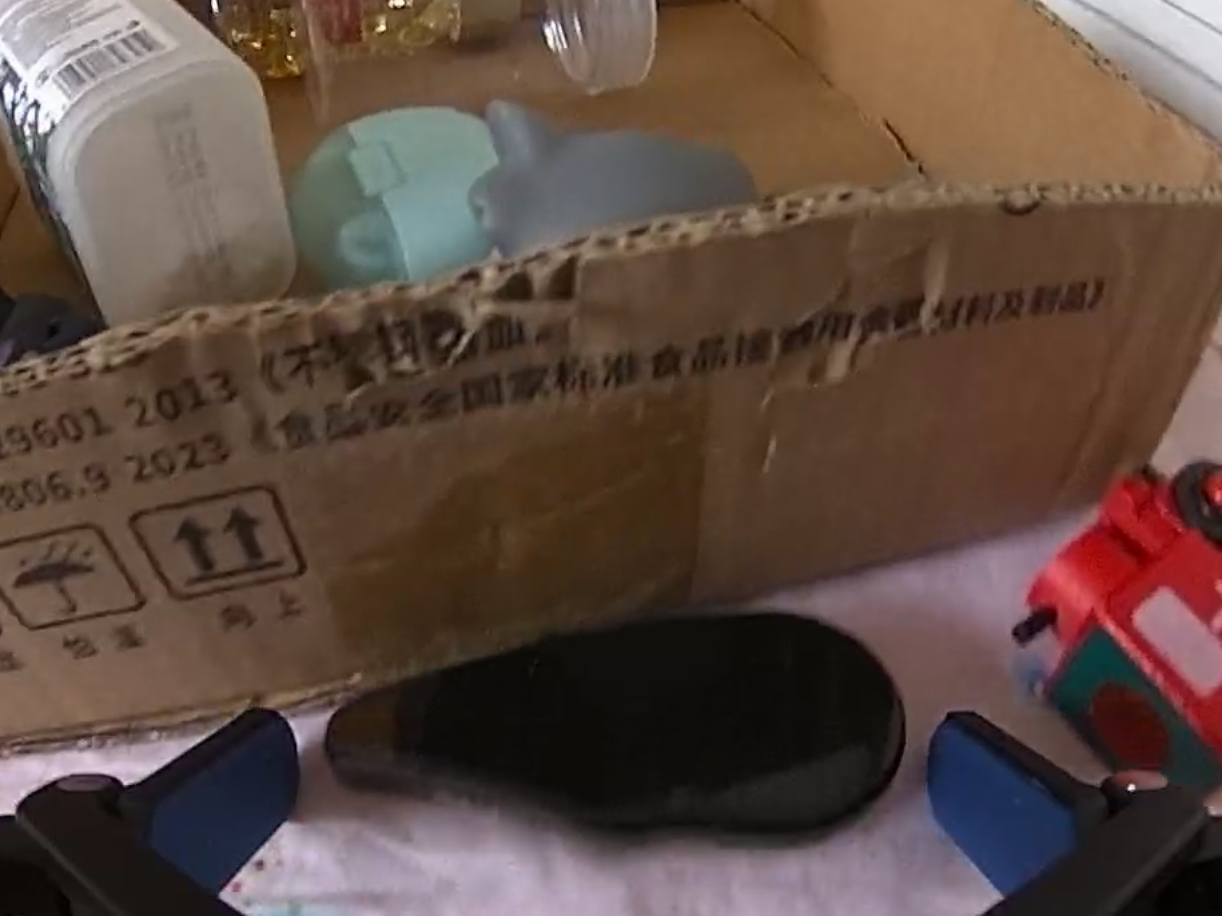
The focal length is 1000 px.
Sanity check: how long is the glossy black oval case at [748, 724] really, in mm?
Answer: 88 mm.
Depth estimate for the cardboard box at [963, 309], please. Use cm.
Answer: 12.7 cm.
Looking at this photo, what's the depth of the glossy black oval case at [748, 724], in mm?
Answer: 145 mm.
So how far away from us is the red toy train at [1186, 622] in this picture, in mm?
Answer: 136 mm.
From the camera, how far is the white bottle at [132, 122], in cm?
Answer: 14.6 cm.
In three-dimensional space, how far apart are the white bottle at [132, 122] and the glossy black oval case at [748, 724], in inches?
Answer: 5.5 in.
